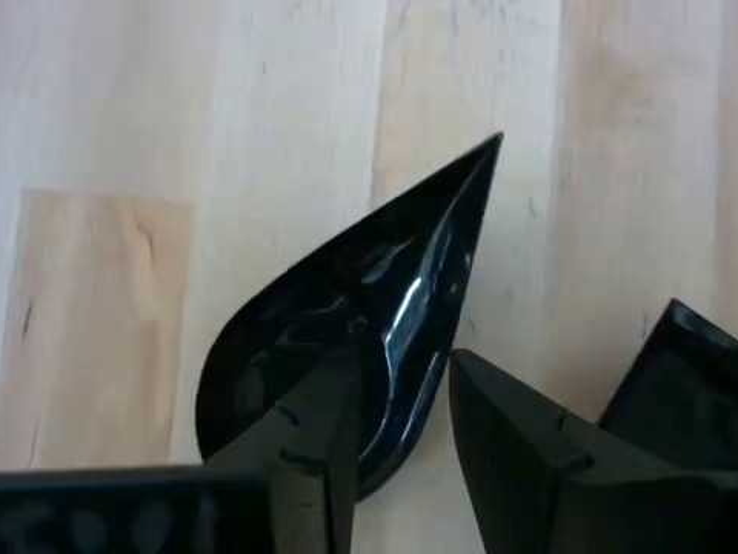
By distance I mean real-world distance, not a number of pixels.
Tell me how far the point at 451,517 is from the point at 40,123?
6.37 inches

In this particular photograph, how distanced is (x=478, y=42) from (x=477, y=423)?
11.5cm

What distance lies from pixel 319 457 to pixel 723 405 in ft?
0.37

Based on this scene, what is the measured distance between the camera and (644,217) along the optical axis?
148mm

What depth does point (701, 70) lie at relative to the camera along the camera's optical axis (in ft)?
0.50

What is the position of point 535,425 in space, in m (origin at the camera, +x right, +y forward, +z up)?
(0.024, 0.071, -0.021)

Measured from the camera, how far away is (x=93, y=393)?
13.7 cm

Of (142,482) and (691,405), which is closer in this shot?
(142,482)

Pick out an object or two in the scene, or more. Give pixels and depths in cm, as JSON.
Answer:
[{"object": "black teardrop plate", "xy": [329, 333], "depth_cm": 12.0}, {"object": "square plate", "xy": [715, 403], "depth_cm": 12.4}]

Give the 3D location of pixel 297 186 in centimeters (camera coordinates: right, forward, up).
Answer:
(-2.1, 14.3, 2.6)

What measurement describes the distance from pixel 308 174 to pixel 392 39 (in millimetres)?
48

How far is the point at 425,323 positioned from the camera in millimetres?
121

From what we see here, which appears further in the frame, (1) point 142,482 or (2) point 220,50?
(2) point 220,50

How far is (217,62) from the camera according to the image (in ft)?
0.47

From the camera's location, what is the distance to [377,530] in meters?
0.14

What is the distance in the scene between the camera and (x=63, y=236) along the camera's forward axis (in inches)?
5.50

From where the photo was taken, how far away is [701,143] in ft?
0.49

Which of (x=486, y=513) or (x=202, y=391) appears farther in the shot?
(x=202, y=391)
